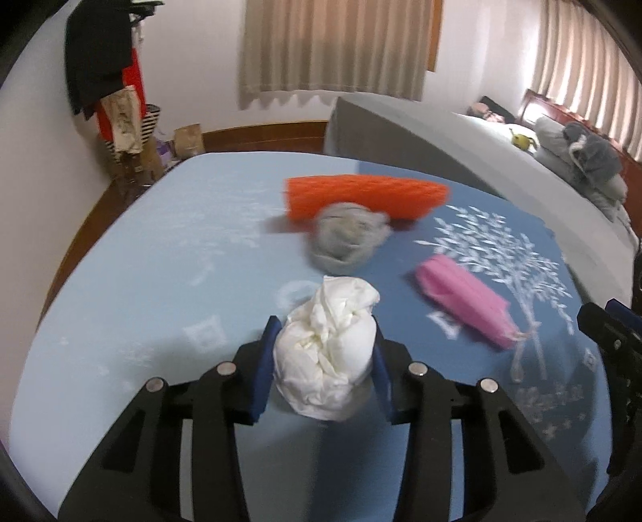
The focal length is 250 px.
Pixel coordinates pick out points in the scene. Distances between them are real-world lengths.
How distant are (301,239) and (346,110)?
1.346 meters

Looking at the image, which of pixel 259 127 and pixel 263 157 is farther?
pixel 259 127

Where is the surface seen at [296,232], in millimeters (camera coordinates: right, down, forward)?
(-23, -27, 210)

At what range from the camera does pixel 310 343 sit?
9.5 cm

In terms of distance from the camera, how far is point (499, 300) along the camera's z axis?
147 millimetres

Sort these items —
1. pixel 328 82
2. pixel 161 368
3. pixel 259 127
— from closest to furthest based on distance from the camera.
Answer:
pixel 161 368 < pixel 328 82 < pixel 259 127

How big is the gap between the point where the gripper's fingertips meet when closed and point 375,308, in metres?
0.046

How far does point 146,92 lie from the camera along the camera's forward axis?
1.122m

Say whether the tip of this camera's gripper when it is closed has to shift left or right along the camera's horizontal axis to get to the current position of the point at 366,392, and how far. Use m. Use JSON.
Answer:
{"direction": "right", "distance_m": 0.018}

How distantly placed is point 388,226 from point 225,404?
0.185 metres

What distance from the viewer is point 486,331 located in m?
0.135

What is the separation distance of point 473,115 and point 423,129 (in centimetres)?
204.1

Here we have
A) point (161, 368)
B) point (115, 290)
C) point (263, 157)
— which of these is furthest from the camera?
point (263, 157)

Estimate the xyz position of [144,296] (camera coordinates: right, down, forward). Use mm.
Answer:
(-138, 25, 152)

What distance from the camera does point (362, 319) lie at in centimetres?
9.9

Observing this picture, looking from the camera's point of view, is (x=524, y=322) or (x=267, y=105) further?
(x=267, y=105)

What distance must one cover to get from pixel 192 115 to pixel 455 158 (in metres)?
1.812

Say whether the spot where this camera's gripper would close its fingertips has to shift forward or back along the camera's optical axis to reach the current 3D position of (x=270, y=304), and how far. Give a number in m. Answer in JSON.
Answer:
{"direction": "forward", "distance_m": 0.027}

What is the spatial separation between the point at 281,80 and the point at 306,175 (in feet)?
5.644

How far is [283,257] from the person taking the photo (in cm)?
18.8

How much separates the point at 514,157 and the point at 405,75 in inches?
54.64

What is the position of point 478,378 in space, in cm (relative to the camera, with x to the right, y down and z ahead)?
(9.9, 7.3, 12.3)

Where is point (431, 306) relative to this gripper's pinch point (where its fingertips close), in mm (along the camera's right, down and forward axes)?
(77, -5, 32)

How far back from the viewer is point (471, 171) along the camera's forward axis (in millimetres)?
581

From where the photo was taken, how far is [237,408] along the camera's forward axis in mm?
61

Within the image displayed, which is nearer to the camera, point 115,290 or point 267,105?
point 115,290

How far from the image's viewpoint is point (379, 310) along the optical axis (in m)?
0.160
